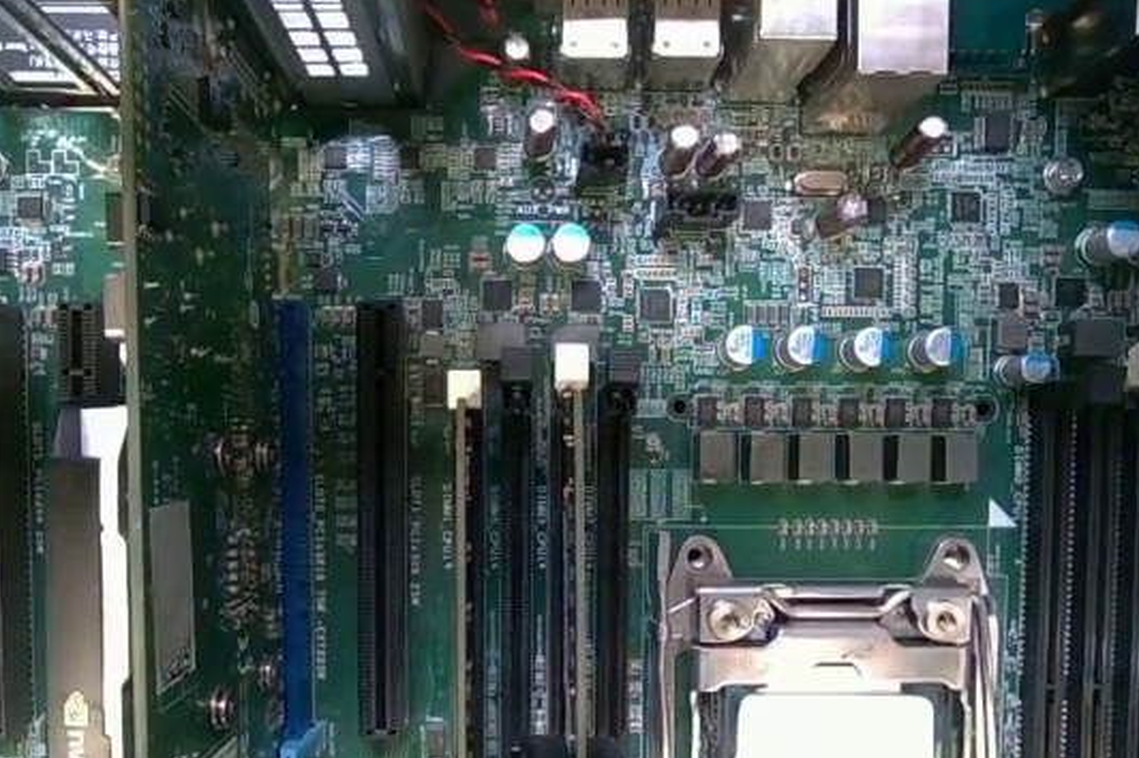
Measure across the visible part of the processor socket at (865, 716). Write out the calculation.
Actual size ≈ 7.6 cm
Edge pixels: (647, 716), (1000, 716)
Size in pixels = 1000 - 647 = 353 px
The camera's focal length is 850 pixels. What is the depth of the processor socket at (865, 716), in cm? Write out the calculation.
Distance from the camera = focal length * actual size / size in pixels = 850 * 7.6 / 353 = 18.3 cm
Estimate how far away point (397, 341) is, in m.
0.174
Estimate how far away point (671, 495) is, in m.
0.180
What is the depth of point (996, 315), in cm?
17.9
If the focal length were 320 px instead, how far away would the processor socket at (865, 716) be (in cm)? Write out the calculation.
Distance from the camera = focal length * actual size / size in pixels = 320 * 7.6 / 353 = 6.9 cm
